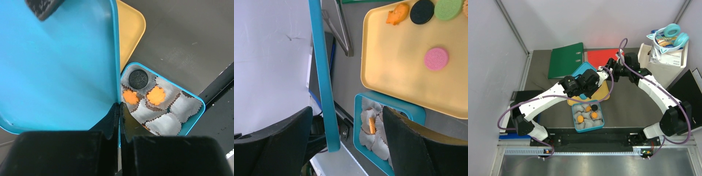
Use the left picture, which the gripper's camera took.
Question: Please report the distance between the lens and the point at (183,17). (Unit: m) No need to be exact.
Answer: Roughly 0.31 metres.

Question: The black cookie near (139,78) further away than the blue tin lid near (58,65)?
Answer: Yes

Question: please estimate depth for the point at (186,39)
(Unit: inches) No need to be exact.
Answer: About 13 inches from the camera.

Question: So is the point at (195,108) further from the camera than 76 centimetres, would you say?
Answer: No

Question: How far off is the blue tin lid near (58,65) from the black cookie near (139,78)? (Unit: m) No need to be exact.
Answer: ~0.23 metres

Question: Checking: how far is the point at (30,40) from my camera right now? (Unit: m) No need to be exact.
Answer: Depth: 0.12 metres.

